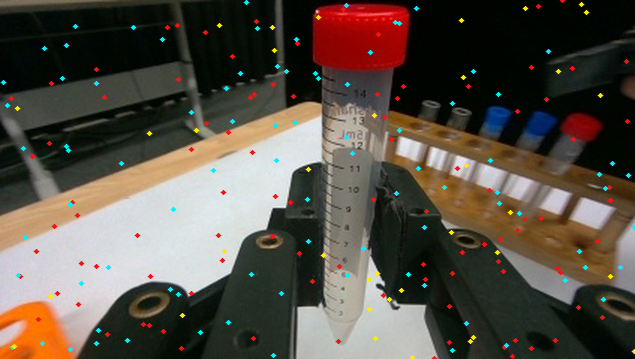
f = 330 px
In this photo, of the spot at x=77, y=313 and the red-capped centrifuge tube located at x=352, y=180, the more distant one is the spot at x=77, y=313.
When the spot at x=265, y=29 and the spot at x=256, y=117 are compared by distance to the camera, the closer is the spot at x=256, y=117.
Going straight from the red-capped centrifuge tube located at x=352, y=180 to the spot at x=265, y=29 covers 255cm.
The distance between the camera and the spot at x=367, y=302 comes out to 26cm.
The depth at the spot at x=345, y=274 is 10cm.
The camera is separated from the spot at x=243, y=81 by 240cm.
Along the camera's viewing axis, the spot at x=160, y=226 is 33cm out.
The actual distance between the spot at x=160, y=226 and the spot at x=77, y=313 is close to 10cm.
